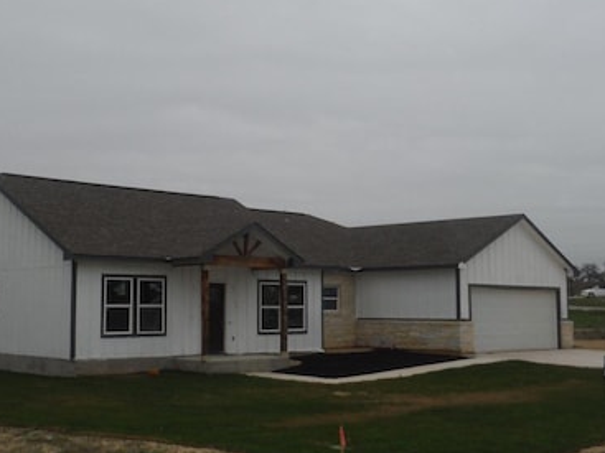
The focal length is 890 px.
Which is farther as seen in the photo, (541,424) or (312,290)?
(312,290)

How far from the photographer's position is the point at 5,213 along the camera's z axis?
24844mm

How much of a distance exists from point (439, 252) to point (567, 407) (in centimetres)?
1393

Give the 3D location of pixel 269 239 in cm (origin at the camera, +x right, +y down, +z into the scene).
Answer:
(-94, 38, 2523)

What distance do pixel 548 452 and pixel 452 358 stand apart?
1607cm

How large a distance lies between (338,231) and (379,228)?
175 centimetres

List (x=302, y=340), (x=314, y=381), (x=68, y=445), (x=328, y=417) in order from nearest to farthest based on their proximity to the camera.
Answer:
(x=68, y=445)
(x=328, y=417)
(x=314, y=381)
(x=302, y=340)

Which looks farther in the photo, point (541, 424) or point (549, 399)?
point (549, 399)

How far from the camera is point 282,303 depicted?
85.5 ft

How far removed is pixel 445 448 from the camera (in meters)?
12.2

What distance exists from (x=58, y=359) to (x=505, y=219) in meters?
16.7

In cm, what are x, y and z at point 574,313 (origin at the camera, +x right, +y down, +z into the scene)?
(1663, 535, 5618)

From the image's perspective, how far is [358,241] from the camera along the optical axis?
114 ft

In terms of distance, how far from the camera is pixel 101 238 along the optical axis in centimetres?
2331

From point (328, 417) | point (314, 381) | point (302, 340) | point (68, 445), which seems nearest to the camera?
point (68, 445)

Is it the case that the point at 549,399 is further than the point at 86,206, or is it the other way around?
the point at 86,206

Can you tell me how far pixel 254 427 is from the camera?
14388mm

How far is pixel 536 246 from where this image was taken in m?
32.6

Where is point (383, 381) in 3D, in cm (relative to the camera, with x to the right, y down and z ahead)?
(195, 378, 2200)

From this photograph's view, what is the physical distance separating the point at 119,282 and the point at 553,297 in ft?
56.1

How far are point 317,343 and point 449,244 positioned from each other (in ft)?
19.0

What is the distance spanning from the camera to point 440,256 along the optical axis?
3006cm

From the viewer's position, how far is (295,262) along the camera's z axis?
84.6 ft
